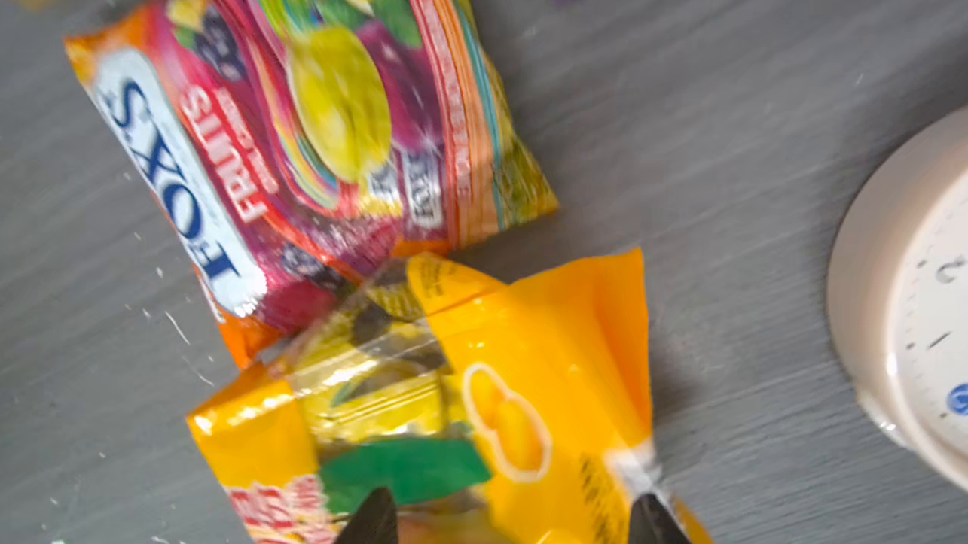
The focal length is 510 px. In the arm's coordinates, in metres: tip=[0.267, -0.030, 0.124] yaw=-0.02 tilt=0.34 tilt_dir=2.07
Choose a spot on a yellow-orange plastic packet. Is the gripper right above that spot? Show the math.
Yellow-orange plastic packet: at (465, 390)
Where the gripper would land: (541, 432)
Error right in the image ≈ -0.020 m
Error up in the image ≈ 0.008 m
Image right, in the arm's axes = (cos(yaw), sin(yaw)) = (cos(-0.02), sin(-0.02)) = (1.000, -0.020)
Image up, in the arm's axes = (-sin(yaw), cos(yaw)) = (0.020, 1.000)
Move = error right * image right + error up * image up = -0.020 * (1.000, -0.020) + 0.008 * (0.020, 1.000) = (-0.020, 0.008) m
Goal = tip + move = (0.267, -0.030) + (-0.020, 0.008) = (0.247, -0.022) m
Length of the move = sqrt((-0.020)^2 + 0.008^2) = 0.022 m
Lined up (within 0.02 m)? 0.022 >= 0.02, so no
